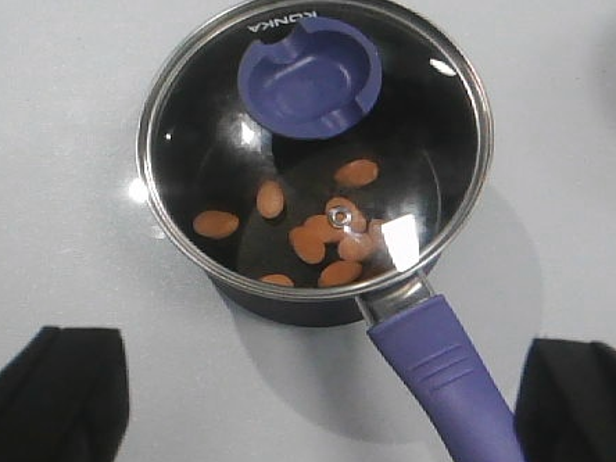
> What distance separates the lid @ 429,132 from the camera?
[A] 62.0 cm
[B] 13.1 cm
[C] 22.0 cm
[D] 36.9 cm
[D] 36.9 cm
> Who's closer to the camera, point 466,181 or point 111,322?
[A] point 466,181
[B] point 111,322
[A] point 466,181
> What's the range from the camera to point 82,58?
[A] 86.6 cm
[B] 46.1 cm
[B] 46.1 cm
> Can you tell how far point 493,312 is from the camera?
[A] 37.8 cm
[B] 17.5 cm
[A] 37.8 cm
